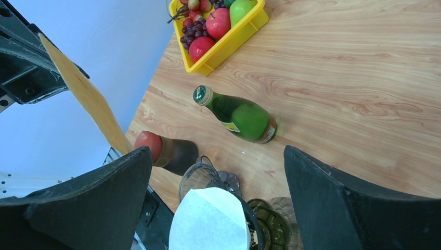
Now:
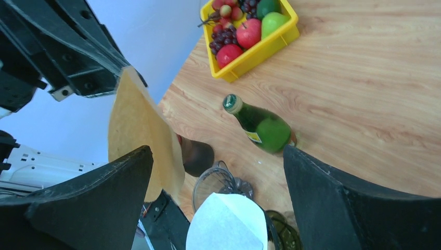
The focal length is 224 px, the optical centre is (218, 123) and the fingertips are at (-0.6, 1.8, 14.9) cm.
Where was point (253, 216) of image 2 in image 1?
[236, 209]
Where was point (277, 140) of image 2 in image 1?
[257, 128]
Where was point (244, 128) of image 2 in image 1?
[220, 119]
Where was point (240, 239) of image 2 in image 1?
[225, 233]
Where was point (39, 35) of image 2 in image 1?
out of view
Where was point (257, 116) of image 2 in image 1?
[231, 106]
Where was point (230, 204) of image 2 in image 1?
[211, 199]
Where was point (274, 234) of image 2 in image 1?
[255, 224]
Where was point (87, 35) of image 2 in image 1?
[9, 34]
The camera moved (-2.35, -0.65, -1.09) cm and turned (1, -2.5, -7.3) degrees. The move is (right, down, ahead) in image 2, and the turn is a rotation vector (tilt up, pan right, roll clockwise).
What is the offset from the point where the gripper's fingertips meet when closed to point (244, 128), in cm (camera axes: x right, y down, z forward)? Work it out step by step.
In image 1: (220, 119)
Lens distortion: small
Corrected for the turn = (220, 119) rotated by (-1, 2.5, 7.3) degrees = (230, 124)
Shift in x = 230 − 244 = -14 px
Pixels from centre = 230 − 218 = 12 px
Depth = (focal length × move right − pixels from centre × move ahead) ÷ shift = (224 × (-2.35) − 12 × (-1.09)) ÷ (-14) = (-526.4 − (-13.08)) ÷ (-14) = -513.32 ÷ (-14) = 36.7 cm
Right of the camera = (x − centre x) × depth ÷ focal length = (244 − 218) × 36.7 ÷ 224 = 4.3 cm
Down from the camera = (y − centre y) × depth ÷ focal length = (128 − 123) × 36.7 ÷ 224 = 0.8 cm
From the fingertips = (right, down, depth) − fingertips = (4.3, 0.8, 36.7) − (-0.6, 1.8, 14.9) = (4.9, -1.0, 21.8) cm
Between the fingers? no
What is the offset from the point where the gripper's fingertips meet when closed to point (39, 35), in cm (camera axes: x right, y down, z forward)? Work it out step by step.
In image 1: out of view, so can't triangulate
Depth by eye ≈ 18.2 cm
Right of the camera ≈ -14.7 cm
Down from the camera ≈ -7.2 cm
From the fingertips = (right, down, depth) − fingertips = (-14.7, -7.2, 18.2) − (-0.6, 1.8, 14.9) = (-14.1, -9.0, 3.3) cm
Between the fingers? no
